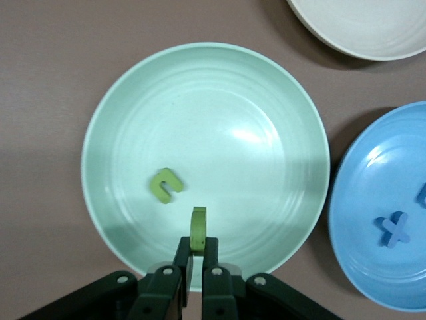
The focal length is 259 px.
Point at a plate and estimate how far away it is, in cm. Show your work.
Location: (220, 112)
Edges: (81, 154), (330, 164)
Span in the image = sqrt((330 - 81)**2 + (164 - 154)**2) = 249 px
Actual span ~ 19.7 cm
Distance = focal length * actual span / span in the image = 259 * 19.7 / 249 = 20.5 cm
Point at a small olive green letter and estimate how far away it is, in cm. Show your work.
Location: (198, 229)
Edges: (196, 255), (199, 207)
Span in the image = sqrt((199 - 196)**2 + (255 - 207)**2) = 48 px
Actual span ~ 2.8 cm
Distance = focal length * actual span / span in the image = 259 * 2.8 / 48 = 15.1 cm
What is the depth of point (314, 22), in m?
0.223
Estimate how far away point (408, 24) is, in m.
0.241
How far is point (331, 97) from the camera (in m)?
0.244
